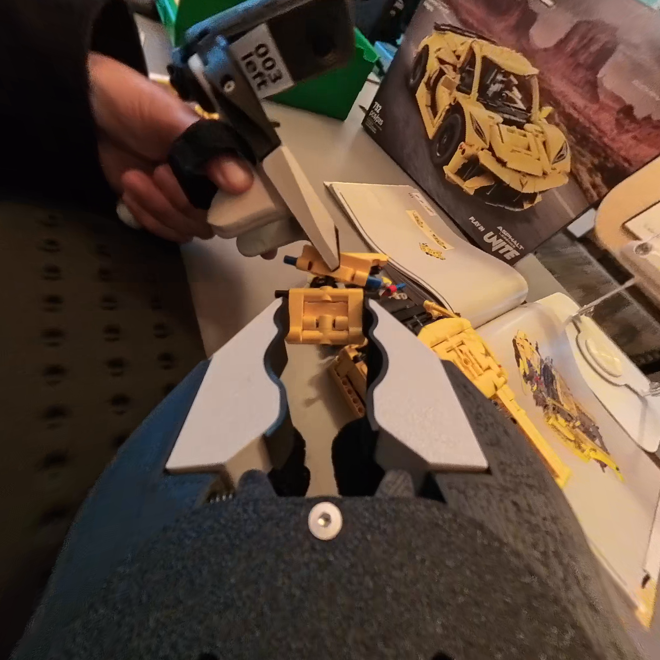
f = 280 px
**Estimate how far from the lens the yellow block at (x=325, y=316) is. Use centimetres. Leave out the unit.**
14.2

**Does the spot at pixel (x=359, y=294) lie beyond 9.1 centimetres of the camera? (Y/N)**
Y.

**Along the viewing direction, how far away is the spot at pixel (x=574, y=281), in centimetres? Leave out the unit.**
237.6

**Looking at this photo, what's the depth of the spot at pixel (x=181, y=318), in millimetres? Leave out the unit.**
184

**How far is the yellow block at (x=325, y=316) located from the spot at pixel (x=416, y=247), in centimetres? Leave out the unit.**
27.2

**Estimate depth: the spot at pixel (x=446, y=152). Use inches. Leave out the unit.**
17.4

